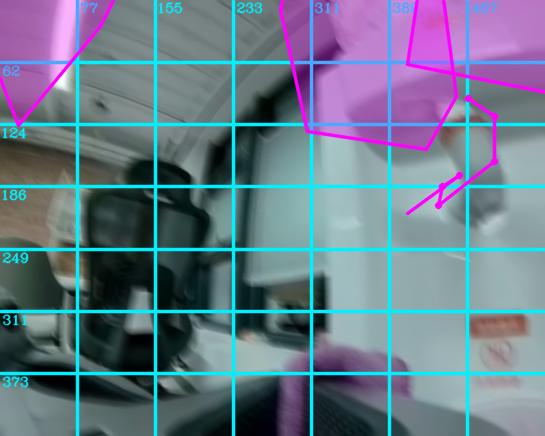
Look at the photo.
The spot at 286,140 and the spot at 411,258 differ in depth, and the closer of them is the spot at 411,258.
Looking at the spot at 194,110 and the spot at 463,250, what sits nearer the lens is the spot at 463,250.
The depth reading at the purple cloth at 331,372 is eight centimetres.
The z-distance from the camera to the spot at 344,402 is five centimetres.
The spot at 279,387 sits eight centimetres from the camera.
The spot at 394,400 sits five centimetres from the camera.
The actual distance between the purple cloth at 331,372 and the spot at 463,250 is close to ten centimetres.
